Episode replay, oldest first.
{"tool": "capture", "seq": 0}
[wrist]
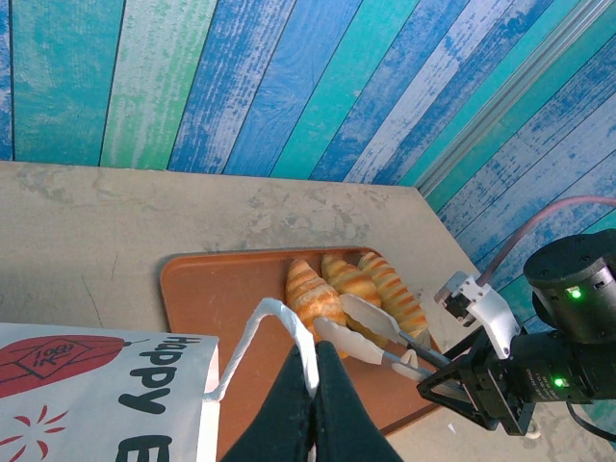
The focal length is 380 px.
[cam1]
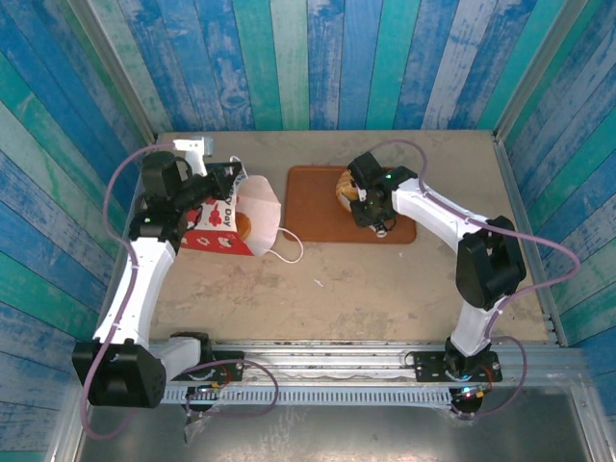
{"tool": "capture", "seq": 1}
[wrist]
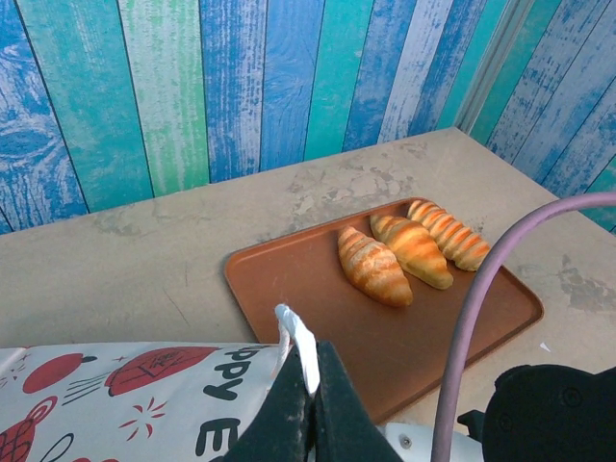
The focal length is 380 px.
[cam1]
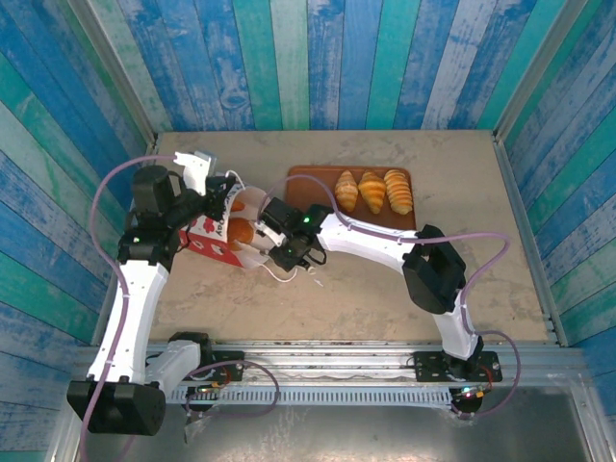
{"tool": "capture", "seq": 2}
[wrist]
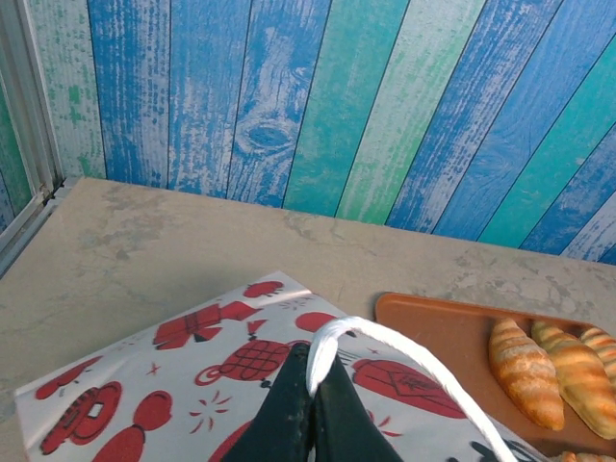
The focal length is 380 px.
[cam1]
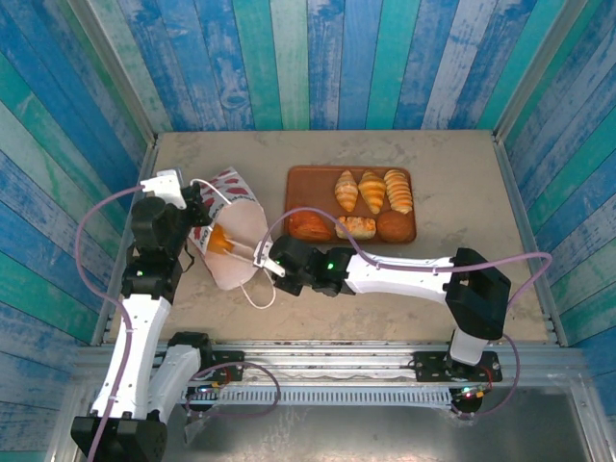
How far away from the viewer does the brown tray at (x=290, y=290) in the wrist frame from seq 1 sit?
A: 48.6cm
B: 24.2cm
A: 48.6cm
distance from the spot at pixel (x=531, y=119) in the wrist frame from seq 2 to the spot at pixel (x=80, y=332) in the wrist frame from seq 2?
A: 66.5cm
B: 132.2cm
A: 66.5cm
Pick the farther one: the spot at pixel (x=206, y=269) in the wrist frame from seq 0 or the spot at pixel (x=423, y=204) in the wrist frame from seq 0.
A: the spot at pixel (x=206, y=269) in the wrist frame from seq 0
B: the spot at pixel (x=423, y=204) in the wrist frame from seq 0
B: the spot at pixel (x=423, y=204) in the wrist frame from seq 0
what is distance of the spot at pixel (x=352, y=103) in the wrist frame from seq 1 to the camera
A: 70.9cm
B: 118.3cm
A: 70.9cm
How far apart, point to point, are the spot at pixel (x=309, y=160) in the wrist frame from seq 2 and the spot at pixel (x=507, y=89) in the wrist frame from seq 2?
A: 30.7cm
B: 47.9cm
A: 30.7cm
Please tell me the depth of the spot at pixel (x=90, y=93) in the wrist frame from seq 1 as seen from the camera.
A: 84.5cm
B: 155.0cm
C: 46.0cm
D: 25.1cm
C: 46.0cm
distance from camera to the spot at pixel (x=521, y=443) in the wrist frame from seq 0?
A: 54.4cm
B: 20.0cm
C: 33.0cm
A: 54.4cm
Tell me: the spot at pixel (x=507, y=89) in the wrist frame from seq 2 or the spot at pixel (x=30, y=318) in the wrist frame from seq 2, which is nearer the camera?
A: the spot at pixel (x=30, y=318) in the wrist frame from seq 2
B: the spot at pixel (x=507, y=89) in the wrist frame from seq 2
A: the spot at pixel (x=30, y=318) in the wrist frame from seq 2
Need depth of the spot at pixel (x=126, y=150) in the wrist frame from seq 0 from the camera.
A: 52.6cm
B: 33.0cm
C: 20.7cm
A: 52.6cm
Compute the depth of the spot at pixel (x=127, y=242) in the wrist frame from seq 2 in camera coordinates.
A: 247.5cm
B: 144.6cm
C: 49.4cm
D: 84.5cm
C: 49.4cm
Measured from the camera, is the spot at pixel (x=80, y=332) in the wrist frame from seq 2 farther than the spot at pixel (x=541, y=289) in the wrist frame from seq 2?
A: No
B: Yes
A: No
